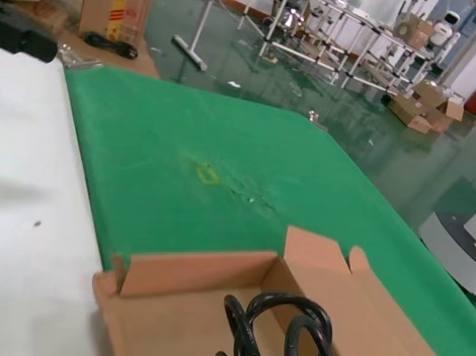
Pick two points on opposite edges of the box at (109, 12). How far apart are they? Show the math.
Actual size ≈ 22.9 cm
Opposite edges: (82, 7), (145, 20)
Size in pixels = √((145 - 82)² + (20 - 7)²) = 64 px
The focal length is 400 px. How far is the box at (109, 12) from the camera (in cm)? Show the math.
Distance = focal length × actual size / size in pixels = 400 × 22.9 / 64 = 143.1 cm
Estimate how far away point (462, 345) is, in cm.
59.2
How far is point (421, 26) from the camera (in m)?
4.276
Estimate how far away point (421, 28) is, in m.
4.294
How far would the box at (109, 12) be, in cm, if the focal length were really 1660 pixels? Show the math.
Distance = focal length × actual size / size in pixels = 1660 × 22.9 / 64 = 594.0 cm
